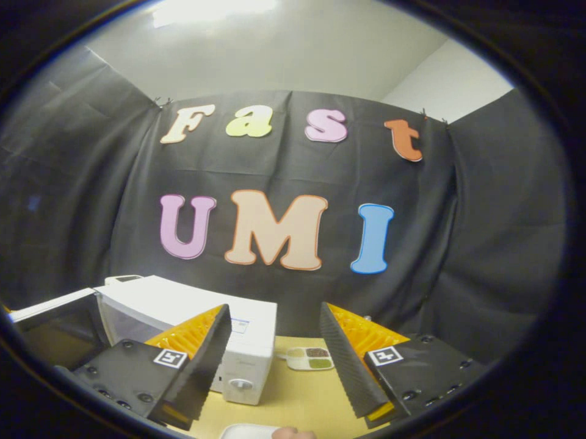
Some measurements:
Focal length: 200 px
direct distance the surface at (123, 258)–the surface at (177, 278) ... 30.9 centimetres
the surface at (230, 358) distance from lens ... 23.1 centimetres
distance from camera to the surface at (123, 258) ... 63.5 centimetres
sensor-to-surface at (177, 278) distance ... 69.7 centimetres
